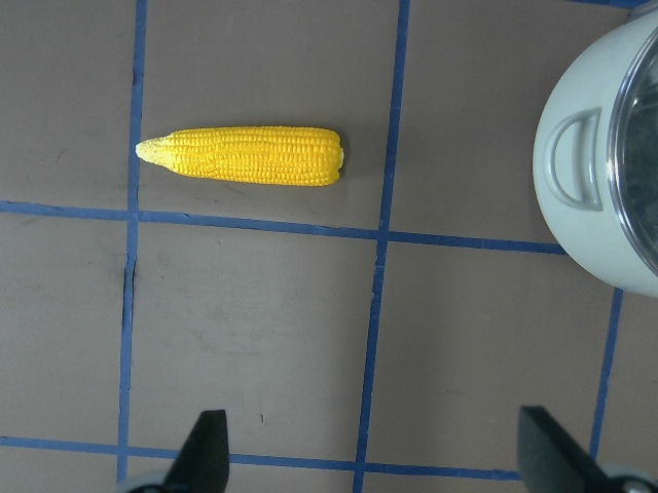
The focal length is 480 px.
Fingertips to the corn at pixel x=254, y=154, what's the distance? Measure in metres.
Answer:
0.289 m.
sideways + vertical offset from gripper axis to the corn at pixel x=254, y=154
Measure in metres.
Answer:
Left by 0.078 m, up by 0.111 m.
